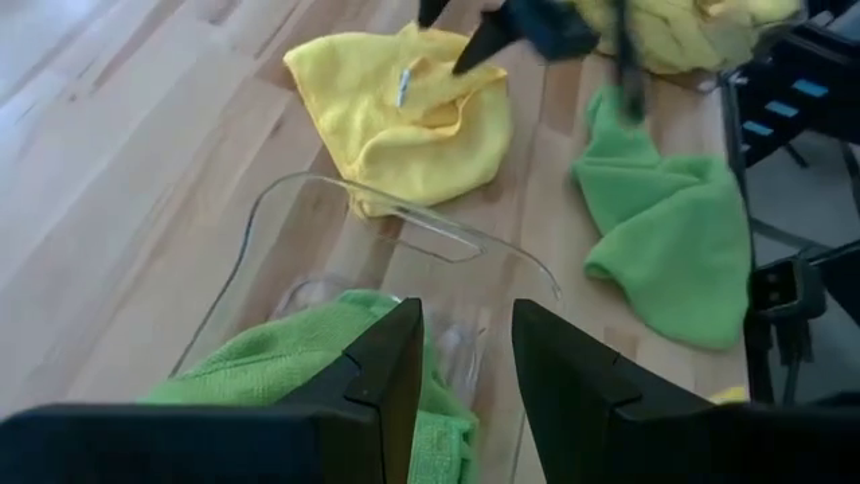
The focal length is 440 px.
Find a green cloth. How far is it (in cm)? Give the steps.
Location: (664, 200)
Edge pixels: (572, 168), (746, 282)
Span in the image = √((746 - 572)² + (282 - 168)²) = 208 px
Real span ≈ 18.3 cm
Depth = focal length · real span / span in the image = 440 · 18.3 / 208 = 38.7 cm
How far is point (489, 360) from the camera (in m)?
0.321
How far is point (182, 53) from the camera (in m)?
0.381
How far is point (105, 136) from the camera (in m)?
0.330
